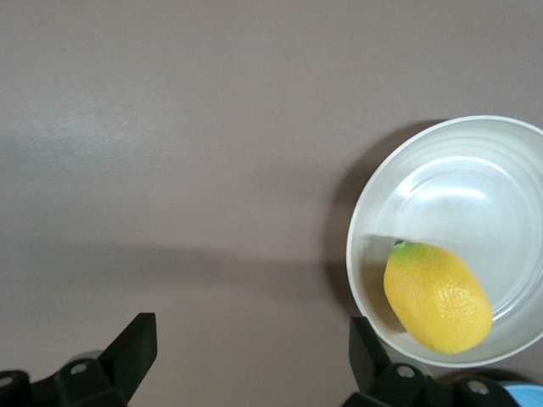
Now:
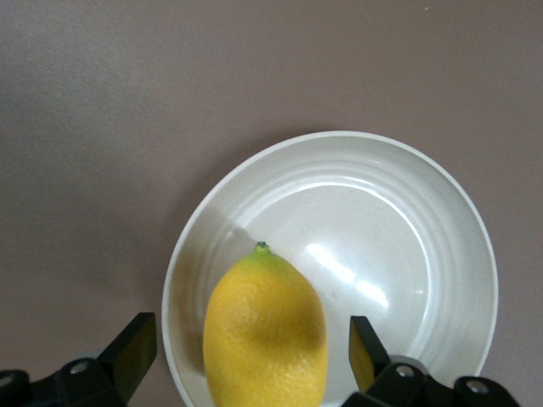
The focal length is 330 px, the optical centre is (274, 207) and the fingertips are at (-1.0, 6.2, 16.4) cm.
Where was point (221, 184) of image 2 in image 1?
[355, 214]
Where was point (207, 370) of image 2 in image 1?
[412, 332]
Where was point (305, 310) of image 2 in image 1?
[456, 272]
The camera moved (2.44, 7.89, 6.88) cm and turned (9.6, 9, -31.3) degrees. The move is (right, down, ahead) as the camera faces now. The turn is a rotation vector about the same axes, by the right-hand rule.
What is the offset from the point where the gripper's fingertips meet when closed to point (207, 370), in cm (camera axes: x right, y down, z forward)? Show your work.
Same point in image 1: (412, 332)
Lens distortion: small
Without the rotation = (412, 332) rotated by (-9.6, -9, 31.3) degrees = (263, 437)
Shift in y = 437 - 370 = 67 px
Pixels from centre = 437 - 207 = 230 px
Depth = (focal length · move down - pixels from centre · move ahead) / shift = (330 · 7.89 - 230 · 6.88) / 67 = (2603.7 - 1582.4) / 67 = 1021.3 / 67 = 15.2 cm
Right of the camera = (x - centre x) · depth / focal length = (207 - 274) · 15.2 / 330 = -3.1 cm
Down from the camera = (y - centre y) · depth / focal length = (370 - 207) · 15.2 / 330 = 7.5 cm
From the fingertips = (right, down, depth) - fingertips = (-3.1, 7.5, 15.2) - (-1.0, 6.2, 16.4) = (-2.1, 1.3, -1.2) cm
Is that point where the fingertips would close? maybe
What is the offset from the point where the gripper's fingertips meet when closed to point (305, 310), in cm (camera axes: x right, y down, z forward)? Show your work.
Same point in image 1: (456, 272)
Lens distortion: small
Without the rotation = (456, 272) rotated by (-9.6, -9, 31.3) degrees = (332, 398)
Shift in y = 398 - 310 = 88 px
Pixels from centre = 398 - 207 = 191 px
Depth = (focal length · move down - pixels from centre · move ahead) / shift = (330 · 7.89 - 191 · 6.88) / 88 = (2603.7 - 1314.08) / 88 = 1289.62 / 88 = 14.7 cm
Right of the camera = (x - centre x) · depth / focal length = (305 - 274) · 14.7 / 330 = 1.4 cm
Down from the camera = (y - centre y) · depth / focal length = (310 - 207) · 14.7 / 330 = 4.6 cm
From the fingertips = (right, down, depth) - fingertips = (1.4, 4.6, 14.7) - (-1.0, 6.2, 16.4) = (2.4, -1.6, -1.7) cm
Is that point where the fingertips would close? maybe
